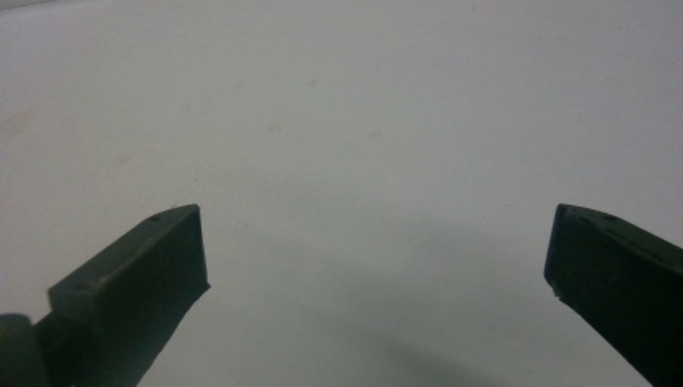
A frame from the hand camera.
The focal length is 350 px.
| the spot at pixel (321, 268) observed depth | 156 mm |
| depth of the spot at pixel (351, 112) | 208 mm |
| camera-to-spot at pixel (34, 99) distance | 238 mm |
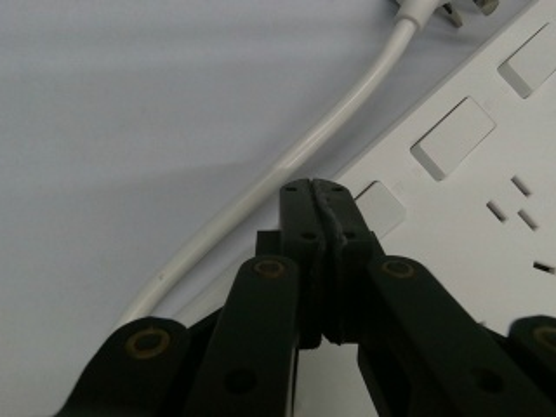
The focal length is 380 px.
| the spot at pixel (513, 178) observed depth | 120 mm |
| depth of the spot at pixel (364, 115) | 144 mm |
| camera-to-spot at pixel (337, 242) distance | 78 mm |
